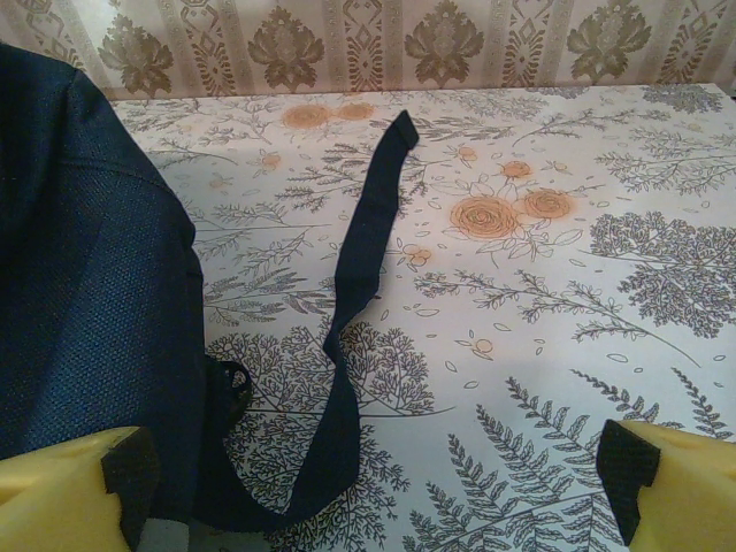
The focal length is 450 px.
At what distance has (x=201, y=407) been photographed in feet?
0.400

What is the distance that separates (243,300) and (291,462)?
0.300ft

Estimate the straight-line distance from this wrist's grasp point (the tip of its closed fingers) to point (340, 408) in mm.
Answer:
91

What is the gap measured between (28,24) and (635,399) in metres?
0.543

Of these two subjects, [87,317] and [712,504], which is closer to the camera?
[712,504]

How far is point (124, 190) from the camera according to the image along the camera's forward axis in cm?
12.8

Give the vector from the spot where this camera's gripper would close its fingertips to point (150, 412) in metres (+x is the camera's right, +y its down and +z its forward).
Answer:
(-0.052, -0.004, 0.009)

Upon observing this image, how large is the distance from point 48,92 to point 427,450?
17.7 cm

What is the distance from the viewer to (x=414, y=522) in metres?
0.159

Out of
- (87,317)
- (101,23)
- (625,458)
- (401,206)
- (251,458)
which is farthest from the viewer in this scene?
(101,23)

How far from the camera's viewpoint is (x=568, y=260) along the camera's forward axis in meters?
0.243

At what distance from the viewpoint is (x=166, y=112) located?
38.4cm

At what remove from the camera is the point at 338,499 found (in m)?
0.165

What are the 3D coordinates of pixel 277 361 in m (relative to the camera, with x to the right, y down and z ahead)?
(-0.043, 0.040, 0.207)

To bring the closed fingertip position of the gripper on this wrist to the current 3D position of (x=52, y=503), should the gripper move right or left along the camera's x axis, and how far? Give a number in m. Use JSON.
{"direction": "left", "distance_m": 0.048}

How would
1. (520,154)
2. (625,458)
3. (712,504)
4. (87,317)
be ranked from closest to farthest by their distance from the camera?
1. (712,504)
2. (625,458)
3. (87,317)
4. (520,154)

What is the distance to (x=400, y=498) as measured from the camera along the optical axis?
164 millimetres

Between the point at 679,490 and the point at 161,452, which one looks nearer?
the point at 679,490

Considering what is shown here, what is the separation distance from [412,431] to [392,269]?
9.1 cm

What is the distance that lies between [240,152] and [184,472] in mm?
271

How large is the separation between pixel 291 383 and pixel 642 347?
0.524ft

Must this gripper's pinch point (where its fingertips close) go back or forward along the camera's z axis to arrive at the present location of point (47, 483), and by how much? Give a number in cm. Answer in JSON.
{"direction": "back", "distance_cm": 2.6}

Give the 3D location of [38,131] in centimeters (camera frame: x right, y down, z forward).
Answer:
(-9.6, -4.1, 12.7)

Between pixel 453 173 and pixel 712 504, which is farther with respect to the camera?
pixel 453 173

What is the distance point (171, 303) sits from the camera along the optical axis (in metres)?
0.119

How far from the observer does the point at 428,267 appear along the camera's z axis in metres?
0.244

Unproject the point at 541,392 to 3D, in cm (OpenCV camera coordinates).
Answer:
(7.2, 5.0, 19.1)
